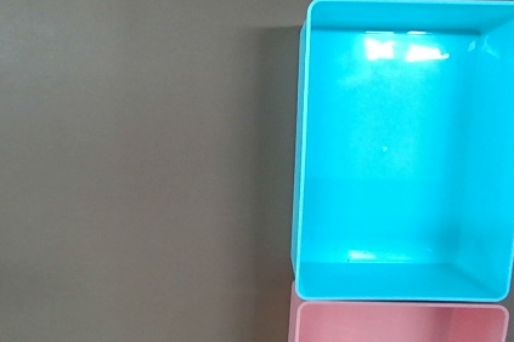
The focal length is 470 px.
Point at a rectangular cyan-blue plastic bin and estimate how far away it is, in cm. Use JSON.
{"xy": [416, 87], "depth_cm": 57.8}
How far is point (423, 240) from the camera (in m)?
0.61
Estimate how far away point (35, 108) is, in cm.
58.4
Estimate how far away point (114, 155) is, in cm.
59.3
